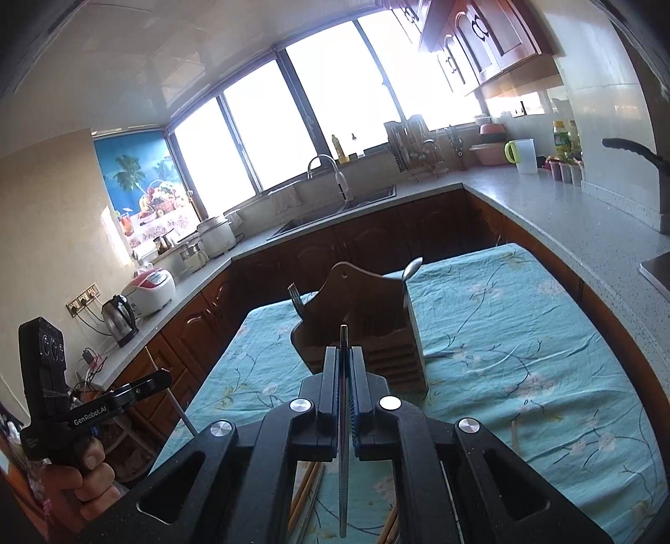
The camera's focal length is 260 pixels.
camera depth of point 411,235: 1.26m.
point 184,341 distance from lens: 1.09m.
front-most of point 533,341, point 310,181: Point 533,341.
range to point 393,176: 1.57m.
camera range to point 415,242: 1.27m.
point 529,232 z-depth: 0.50m.
